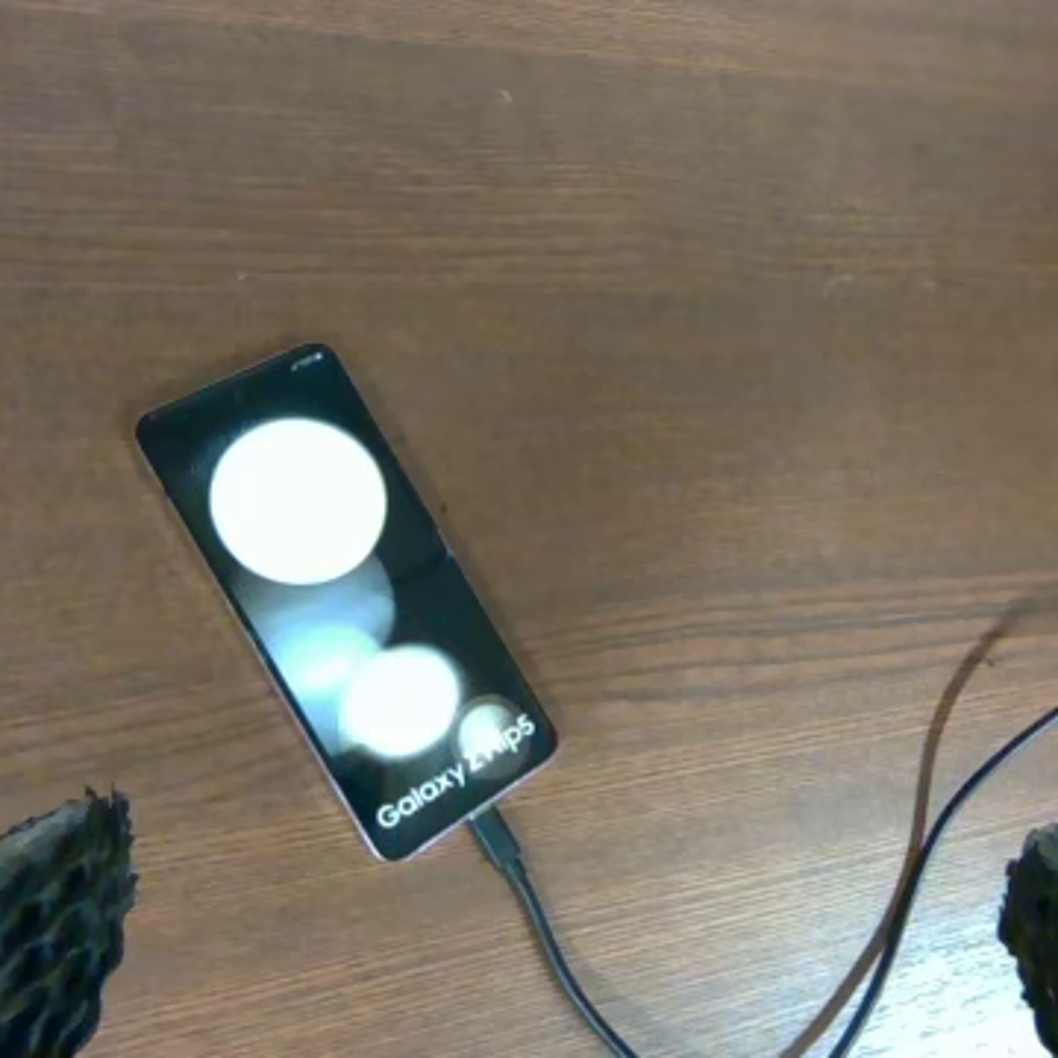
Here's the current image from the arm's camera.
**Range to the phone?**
about 31.4 centimetres

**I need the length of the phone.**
about 16.5 centimetres

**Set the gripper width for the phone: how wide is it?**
about 6.9 centimetres

